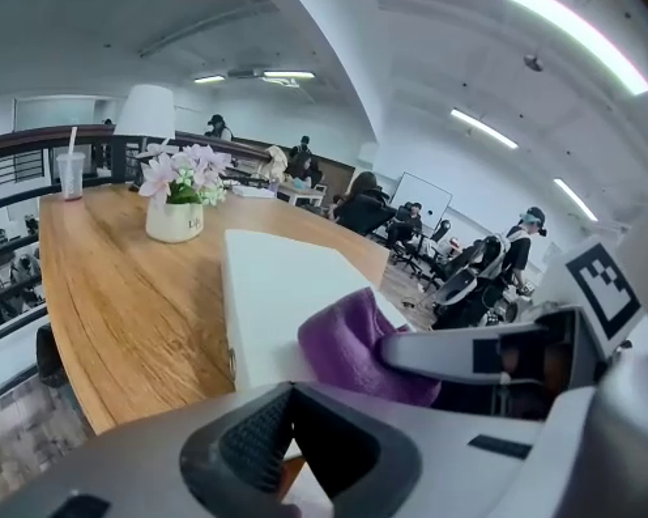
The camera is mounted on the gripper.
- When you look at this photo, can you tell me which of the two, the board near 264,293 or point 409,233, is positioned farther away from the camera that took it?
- Point 409,233, it's more distant.
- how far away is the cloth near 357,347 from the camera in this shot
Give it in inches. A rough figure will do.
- Looks like 5 in.
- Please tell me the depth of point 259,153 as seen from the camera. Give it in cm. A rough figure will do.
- Estimated at 140 cm.
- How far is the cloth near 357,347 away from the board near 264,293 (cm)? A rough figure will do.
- I get 13 cm.
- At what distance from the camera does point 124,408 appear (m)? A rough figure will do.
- It's 0.08 m away.
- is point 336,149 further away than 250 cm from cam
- yes
